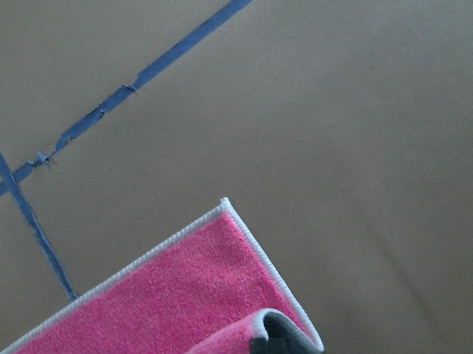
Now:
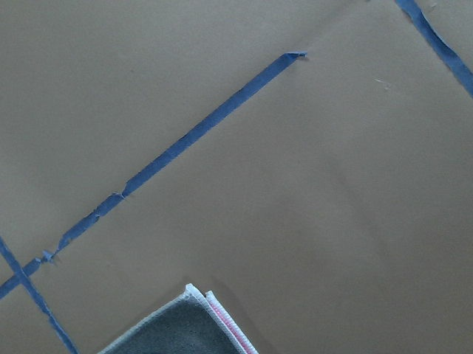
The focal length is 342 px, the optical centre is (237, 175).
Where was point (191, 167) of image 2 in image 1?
[213, 55]
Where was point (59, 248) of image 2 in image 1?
[56, 150]
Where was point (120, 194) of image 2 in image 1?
[131, 86]
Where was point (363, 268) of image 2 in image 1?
[410, 169]
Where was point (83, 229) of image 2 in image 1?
[85, 127]
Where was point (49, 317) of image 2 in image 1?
[36, 230]
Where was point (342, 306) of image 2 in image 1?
[383, 215]
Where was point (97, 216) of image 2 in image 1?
[103, 112]
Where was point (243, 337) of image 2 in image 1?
[261, 253]
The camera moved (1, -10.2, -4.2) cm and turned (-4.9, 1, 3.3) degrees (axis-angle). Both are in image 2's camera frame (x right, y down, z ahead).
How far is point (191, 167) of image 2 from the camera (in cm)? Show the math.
Match in image 1: (213, 55)
Lens distortion: small
Without the rotation = (213, 55) rotated by (4.9, -1, -3.3) degrees = (198, 23)
Disparity in y = 23 - 167 = -144 px
Pixels from centre = 23 - 175 = -152 px
Depth = (focal length * move down - pixels from centre * move ahead) / disparity = (342 * (-10.2) - (-152) * (-4.2)) / (-144) = (-3488.4 - 638.4) / (-144) = -4126.8 / (-144) = 28.7 cm
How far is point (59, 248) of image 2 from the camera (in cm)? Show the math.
Match in image 1: (56, 150)
Lens distortion: small
Without the rotation = (56, 150) rotated by (4.9, -1, -3.3) degrees = (45, 131)
Disparity in y = 131 - 248 = -117 px
Pixels from centre = 131 - 175 = -44 px
Depth = (focal length * move down - pixels from centre * move ahead) / disparity = (342 * (-10.2) - (-44) * (-4.2)) / (-117) = (-3488.4 - 184.8) / (-117) = -3673.2 / (-117) = 31.4 cm
